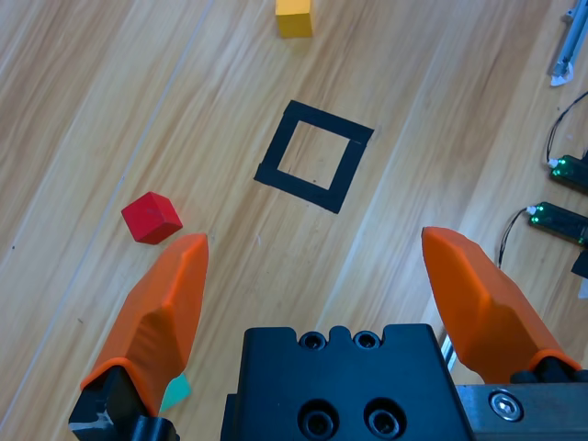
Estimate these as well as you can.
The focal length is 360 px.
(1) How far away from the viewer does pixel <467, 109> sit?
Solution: around 38.2 cm
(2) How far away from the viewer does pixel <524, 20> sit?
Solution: around 38.7 cm
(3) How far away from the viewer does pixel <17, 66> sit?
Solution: around 49.0 cm
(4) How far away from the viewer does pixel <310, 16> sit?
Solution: around 39.3 cm
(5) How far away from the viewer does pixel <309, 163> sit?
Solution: around 40.2 cm
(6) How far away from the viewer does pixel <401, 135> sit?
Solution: around 38.9 cm
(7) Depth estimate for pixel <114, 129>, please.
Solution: around 45.0 cm
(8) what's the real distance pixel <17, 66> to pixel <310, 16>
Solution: around 40.9 cm
